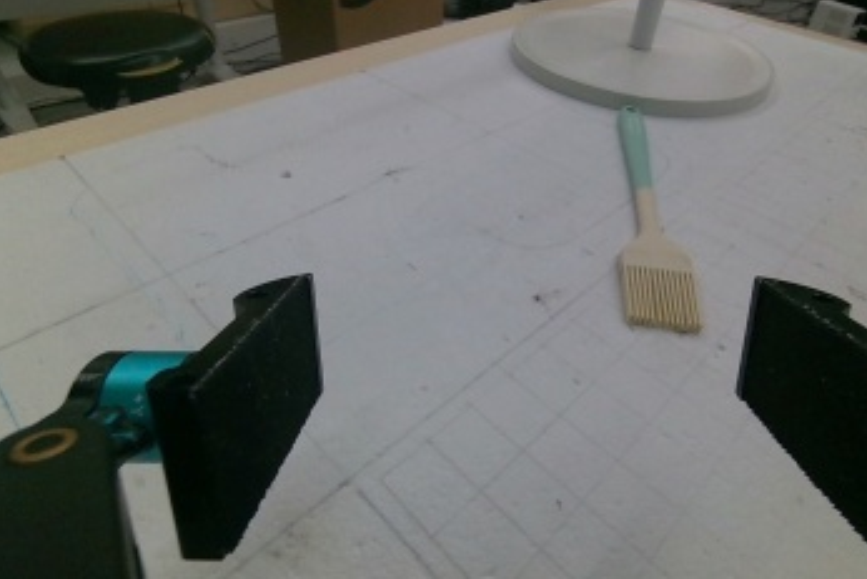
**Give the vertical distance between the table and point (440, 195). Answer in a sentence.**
Measured up from the table, point (440, 195) is at 0.0 cm.

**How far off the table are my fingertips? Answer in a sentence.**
The tool tip's height over the table is 7.5 cm.

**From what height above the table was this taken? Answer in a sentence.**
The camera is 15.6 cm above the table.

